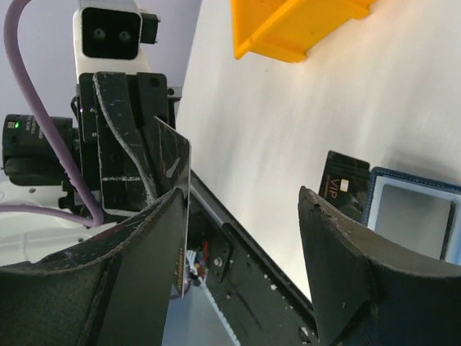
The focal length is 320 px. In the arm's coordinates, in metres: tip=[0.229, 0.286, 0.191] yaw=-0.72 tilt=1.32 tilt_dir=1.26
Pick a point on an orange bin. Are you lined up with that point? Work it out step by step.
Orange bin: at (284, 16)
Spot straight below the gripper: (422, 207)
Gap right in the picture ≈ -0.074 m
Gap up in the picture ≈ 0.177 m
Picture right, in the arm's axes = (cos(yaw), sin(yaw)) = (cos(-0.72), sin(-0.72)) = (0.752, -0.659)
Picture up, in the arm's axes = (-sin(yaw), cos(yaw)) = (0.659, 0.752)
Move = gap right × picture right + gap up × picture up = -0.074 × (0.752, -0.659) + 0.177 × (0.659, 0.752) = (0.061, 0.182) m
Target = tip + move = (0.229, 0.286) + (0.061, 0.182) = (0.290, 0.468) m
Distance to move = √(0.061² + 0.182²) = 0.192 m
Lined up (within 0.02 m)? 0.192 ≥ 0.02, so no
